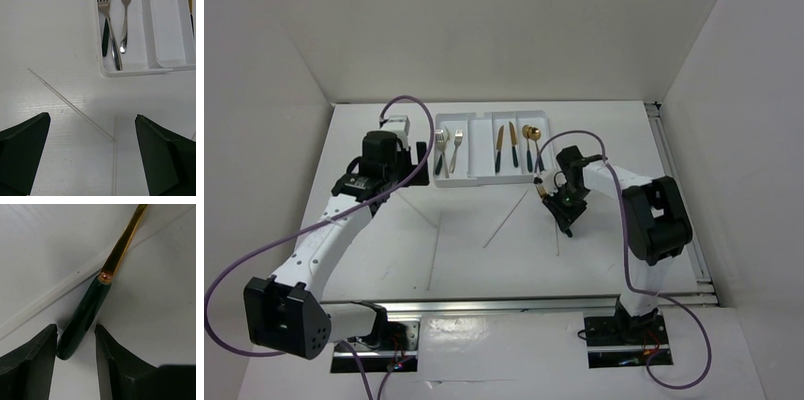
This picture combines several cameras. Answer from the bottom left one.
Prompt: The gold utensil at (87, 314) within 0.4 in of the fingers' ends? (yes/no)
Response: no

